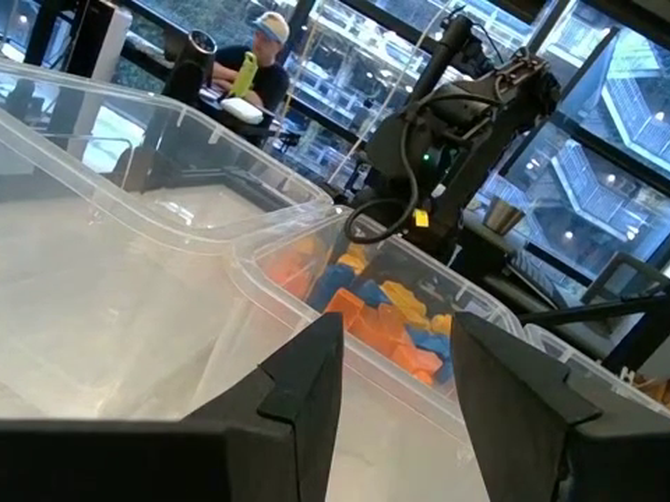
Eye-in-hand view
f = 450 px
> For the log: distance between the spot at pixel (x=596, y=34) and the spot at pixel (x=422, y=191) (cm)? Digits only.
285
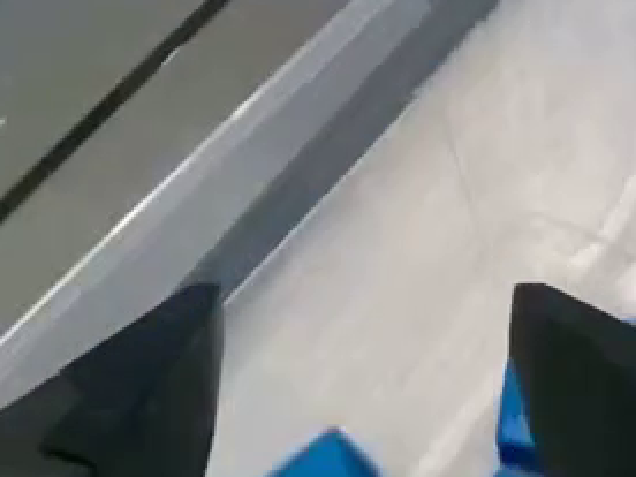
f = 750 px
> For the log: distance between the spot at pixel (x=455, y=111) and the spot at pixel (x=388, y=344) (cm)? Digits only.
14
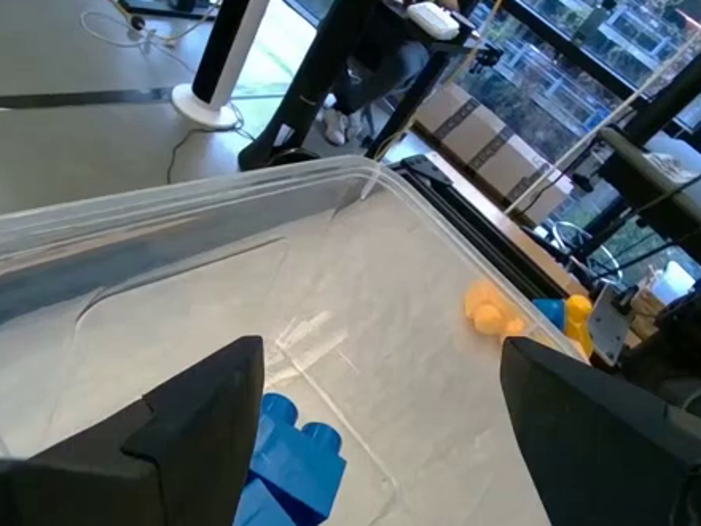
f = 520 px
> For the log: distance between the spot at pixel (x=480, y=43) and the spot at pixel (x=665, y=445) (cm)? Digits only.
230
